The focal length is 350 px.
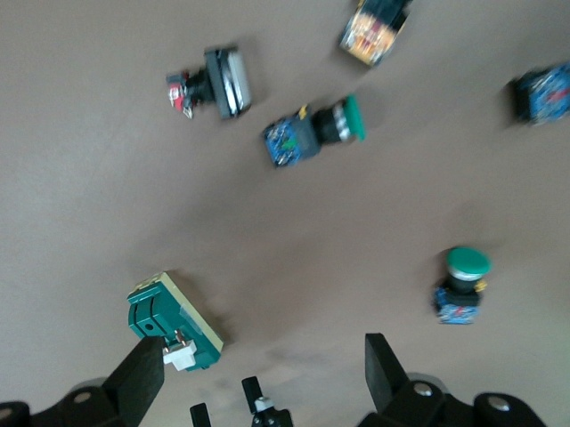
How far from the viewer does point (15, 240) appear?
1.211 feet

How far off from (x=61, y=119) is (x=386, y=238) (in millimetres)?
323

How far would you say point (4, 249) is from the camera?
375mm

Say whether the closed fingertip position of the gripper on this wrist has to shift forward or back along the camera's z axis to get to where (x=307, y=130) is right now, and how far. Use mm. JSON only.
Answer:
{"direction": "forward", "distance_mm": 107}

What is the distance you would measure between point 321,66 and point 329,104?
3.1cm

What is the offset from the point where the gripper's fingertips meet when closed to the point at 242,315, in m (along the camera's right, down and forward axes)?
(-0.041, 0.057, 0.235)

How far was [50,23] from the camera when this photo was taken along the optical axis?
27.3 cm

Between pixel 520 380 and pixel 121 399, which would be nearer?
pixel 121 399

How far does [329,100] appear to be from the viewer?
0.29 meters

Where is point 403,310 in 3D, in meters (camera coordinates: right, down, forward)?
(0.129, 0.106, 0.382)

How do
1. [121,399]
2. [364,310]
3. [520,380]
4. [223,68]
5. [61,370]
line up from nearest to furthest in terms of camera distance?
1. [121,399]
2. [223,68]
3. [364,310]
4. [520,380]
5. [61,370]

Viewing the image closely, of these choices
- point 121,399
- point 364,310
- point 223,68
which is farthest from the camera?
point 364,310

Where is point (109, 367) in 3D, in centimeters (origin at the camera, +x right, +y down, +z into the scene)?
(-23.4, 20.3, 45.2)

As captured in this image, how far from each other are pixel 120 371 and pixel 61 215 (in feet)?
0.97

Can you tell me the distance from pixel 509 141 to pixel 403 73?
11.2cm

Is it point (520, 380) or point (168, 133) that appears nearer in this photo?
point (168, 133)

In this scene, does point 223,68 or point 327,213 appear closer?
point 223,68

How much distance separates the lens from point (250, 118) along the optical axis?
29.7 cm

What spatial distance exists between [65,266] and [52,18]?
24.8 cm

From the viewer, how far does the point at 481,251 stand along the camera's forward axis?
34.3 centimetres

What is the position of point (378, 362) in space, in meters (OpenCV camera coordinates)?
(0.033, 0.054, 0.125)

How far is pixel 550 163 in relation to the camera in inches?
11.80

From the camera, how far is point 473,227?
332mm

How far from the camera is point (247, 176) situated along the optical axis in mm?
321

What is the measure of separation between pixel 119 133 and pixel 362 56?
8.61 inches

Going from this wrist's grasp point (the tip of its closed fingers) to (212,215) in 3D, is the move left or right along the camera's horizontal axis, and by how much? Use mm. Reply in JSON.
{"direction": "left", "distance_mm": 63}

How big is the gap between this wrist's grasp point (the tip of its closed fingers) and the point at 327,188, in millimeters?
186
